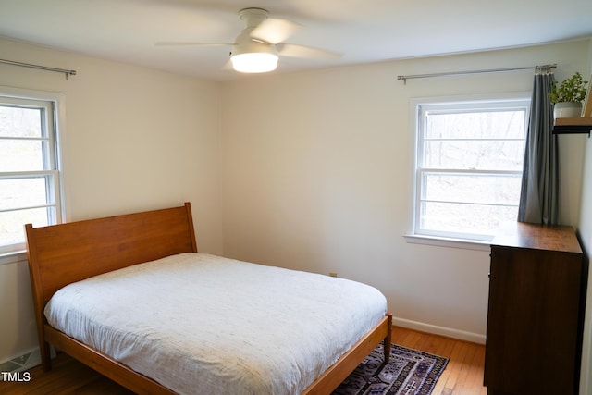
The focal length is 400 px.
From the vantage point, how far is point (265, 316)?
2.46m

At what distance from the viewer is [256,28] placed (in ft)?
7.38

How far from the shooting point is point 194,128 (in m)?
4.36

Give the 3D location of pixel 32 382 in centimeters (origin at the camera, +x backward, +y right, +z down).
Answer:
(-287, -189, 133)

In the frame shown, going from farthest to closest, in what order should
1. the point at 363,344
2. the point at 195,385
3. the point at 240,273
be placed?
1. the point at 240,273
2. the point at 363,344
3. the point at 195,385

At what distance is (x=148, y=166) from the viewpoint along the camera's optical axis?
3.91 m

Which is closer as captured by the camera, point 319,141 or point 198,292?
point 198,292

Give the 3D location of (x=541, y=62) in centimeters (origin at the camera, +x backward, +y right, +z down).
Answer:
(-303, 186, -102)

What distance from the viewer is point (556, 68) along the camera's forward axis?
2.97 metres

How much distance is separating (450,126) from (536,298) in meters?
1.70

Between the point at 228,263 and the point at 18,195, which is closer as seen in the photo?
the point at 18,195

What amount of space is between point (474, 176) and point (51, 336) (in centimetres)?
356

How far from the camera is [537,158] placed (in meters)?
2.99

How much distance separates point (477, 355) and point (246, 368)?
7.18ft

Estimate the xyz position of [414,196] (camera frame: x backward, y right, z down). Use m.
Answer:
(-3.62, 1.08, -0.01)

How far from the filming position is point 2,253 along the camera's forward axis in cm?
296

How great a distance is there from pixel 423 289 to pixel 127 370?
2.51m

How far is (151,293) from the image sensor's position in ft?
9.43

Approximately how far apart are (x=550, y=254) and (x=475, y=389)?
1.13m

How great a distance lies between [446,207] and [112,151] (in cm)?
305

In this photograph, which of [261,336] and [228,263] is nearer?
[261,336]

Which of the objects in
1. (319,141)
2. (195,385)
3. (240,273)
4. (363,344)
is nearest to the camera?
(195,385)

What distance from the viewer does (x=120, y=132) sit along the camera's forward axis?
3658 mm
